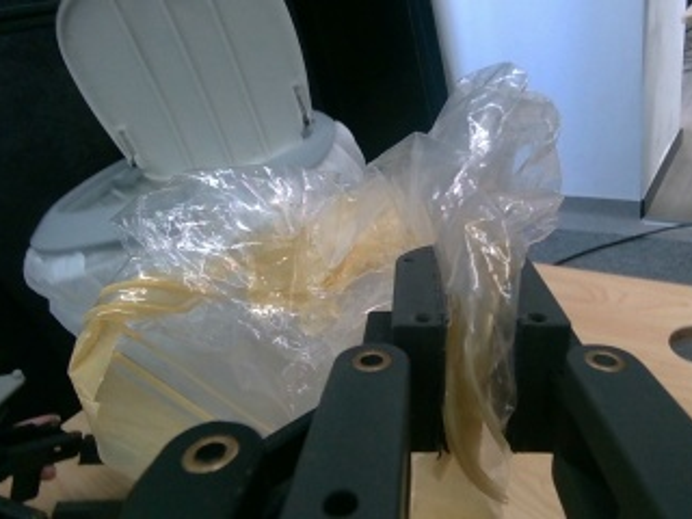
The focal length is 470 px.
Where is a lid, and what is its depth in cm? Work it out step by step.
Pixel: (189, 65)
Opposite edges: (81, 89), (305, 89)
Apparent size = 305 - 81 = 224 px
Real size ≈ 16.6 cm
Depth = focal length * real size / apparent size = 470 * 16.6 / 224 = 34.8 cm
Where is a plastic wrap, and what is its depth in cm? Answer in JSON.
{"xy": [264, 247], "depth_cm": 19.7}
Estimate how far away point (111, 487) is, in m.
0.42
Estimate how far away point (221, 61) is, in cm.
35.2
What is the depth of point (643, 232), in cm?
166.4
